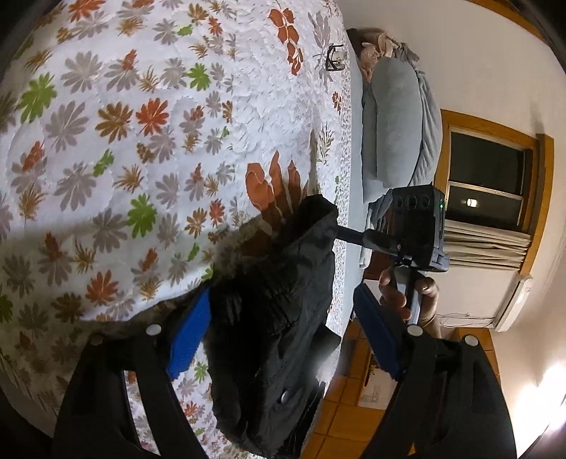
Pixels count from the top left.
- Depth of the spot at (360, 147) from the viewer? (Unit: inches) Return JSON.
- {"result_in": 36.6}
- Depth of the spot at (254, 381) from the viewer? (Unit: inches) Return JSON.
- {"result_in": 4.2}
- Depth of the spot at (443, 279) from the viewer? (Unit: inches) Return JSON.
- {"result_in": 73.7}
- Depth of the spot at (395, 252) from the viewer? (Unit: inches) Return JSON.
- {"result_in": 7.9}
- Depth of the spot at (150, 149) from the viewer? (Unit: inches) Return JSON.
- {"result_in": 2.4}
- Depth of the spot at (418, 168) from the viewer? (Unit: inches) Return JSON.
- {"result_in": 37.5}
